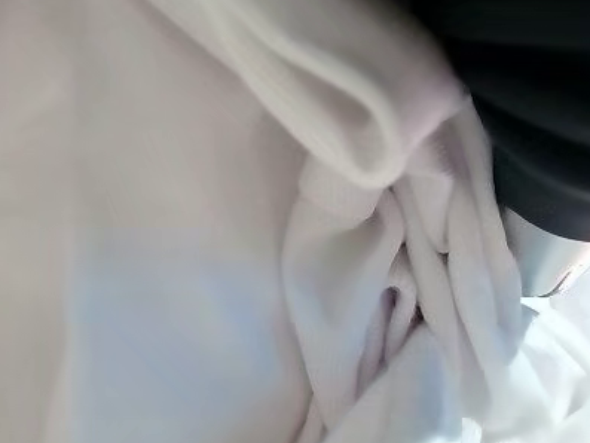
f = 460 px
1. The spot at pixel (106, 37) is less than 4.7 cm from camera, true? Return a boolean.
false
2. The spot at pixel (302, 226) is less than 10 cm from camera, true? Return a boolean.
true
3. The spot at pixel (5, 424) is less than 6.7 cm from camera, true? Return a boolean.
false
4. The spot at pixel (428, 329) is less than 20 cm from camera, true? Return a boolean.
true
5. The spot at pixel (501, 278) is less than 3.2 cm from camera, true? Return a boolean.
false
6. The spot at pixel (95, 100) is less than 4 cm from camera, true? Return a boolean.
false
